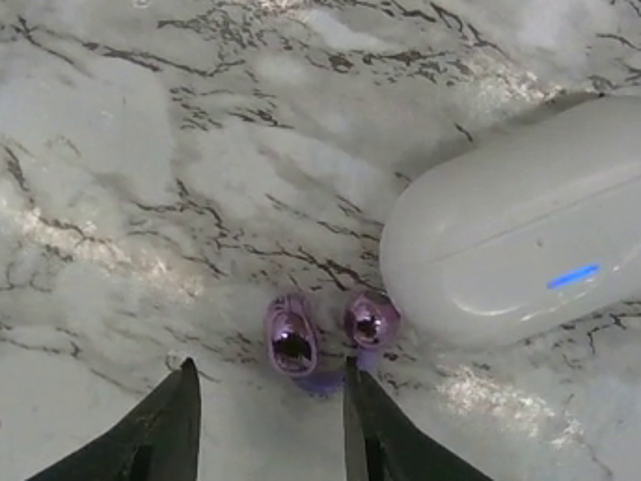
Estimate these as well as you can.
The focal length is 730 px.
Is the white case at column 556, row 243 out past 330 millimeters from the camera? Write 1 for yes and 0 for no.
0

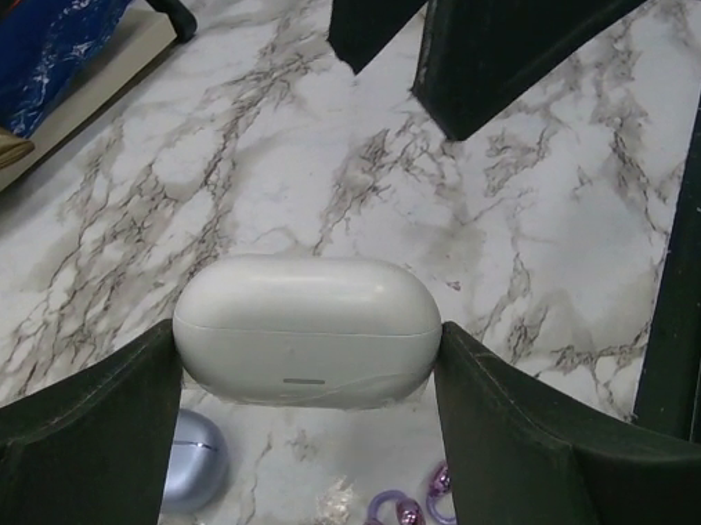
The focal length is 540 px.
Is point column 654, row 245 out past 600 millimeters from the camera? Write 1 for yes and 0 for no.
0

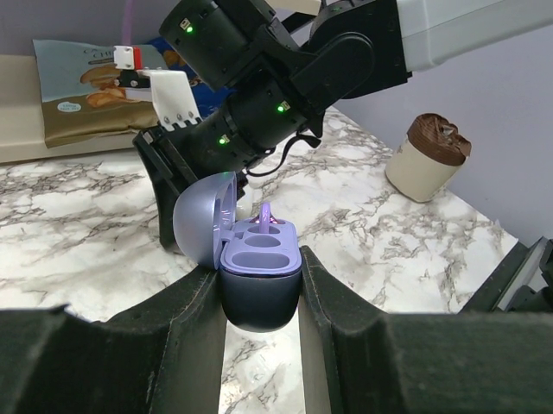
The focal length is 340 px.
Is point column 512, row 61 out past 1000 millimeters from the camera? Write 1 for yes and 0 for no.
0

